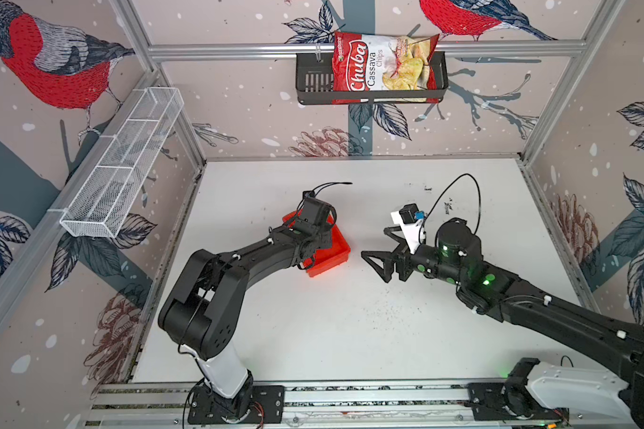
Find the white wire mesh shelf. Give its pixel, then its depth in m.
(130, 149), 0.827 m
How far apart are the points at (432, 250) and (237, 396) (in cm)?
45.9
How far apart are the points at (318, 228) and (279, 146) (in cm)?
56.4
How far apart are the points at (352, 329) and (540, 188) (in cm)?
82.1
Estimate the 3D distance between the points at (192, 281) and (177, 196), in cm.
74.9
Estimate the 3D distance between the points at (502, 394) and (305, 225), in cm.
56.8
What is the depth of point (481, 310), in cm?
57.9
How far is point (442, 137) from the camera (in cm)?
121.5
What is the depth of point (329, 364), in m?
0.808
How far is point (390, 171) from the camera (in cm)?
122.5
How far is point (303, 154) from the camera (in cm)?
126.2
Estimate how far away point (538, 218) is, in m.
1.073
